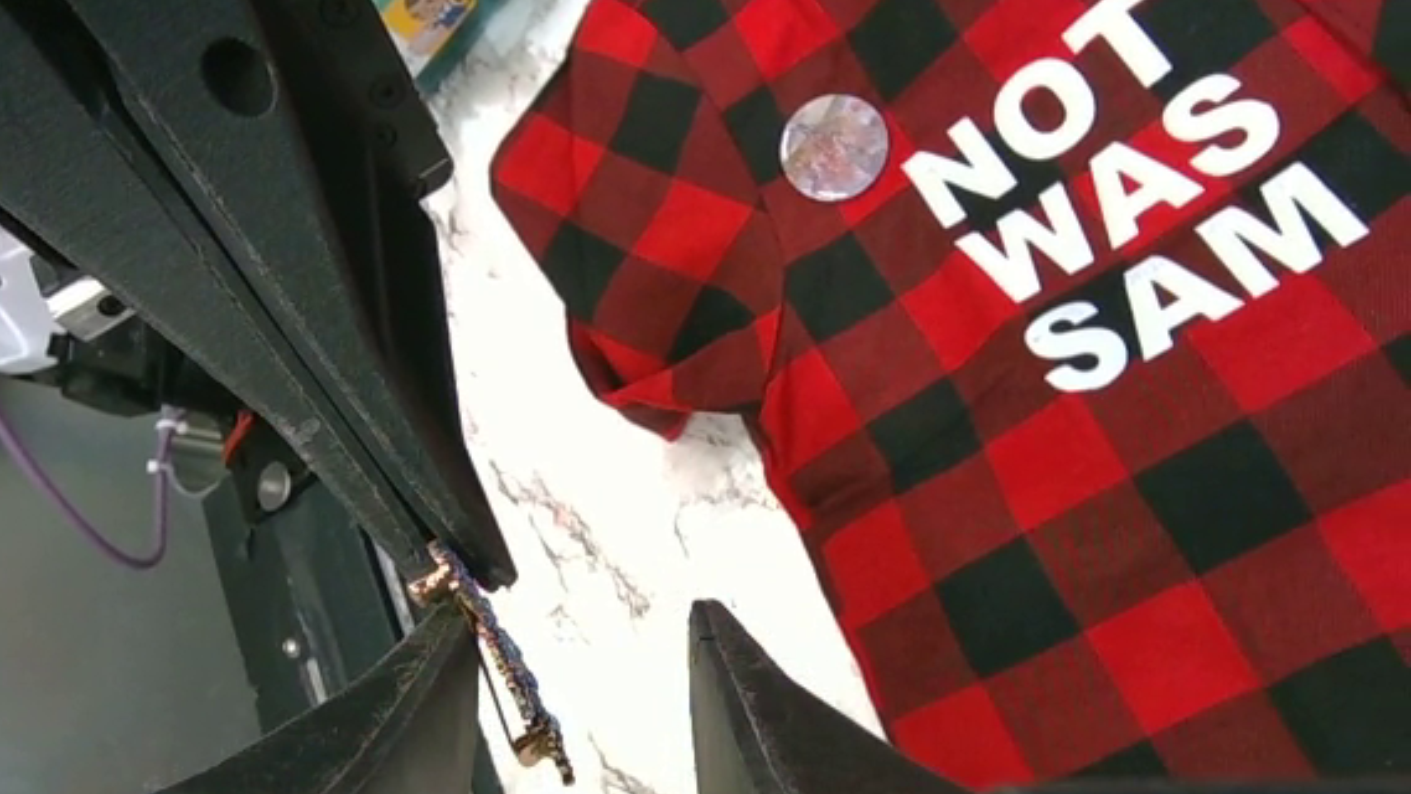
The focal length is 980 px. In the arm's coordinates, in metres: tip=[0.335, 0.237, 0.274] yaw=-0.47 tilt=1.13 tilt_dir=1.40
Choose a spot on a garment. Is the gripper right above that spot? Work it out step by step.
Garment: pixel (1067, 383)
Where the gripper would land: (963, 644)
Error right in the picture ~ 0.042 m
Error up in the picture ~ 0.090 m
Picture right, in the arm's axes = (cos(yaw), sin(yaw)) = (cos(-0.47), sin(-0.47)) = (0.892, -0.453)
Picture up, in the arm's axes = (-sin(yaw), cos(yaw)) = (0.453, 0.892)
Move = error right * picture right + error up * picture up = 0.042 * (0.892, -0.453) + 0.090 * (0.453, 0.892) = (0.078, 0.061) m
Goal = tip + move = (0.335, 0.237) + (0.078, 0.061) = (0.413, 0.298) m
Distance to move = sqrt(0.078**2 + 0.061**2) = 0.099 m
Lined up (within 0.02 m)? 0.099 >= 0.02, so no
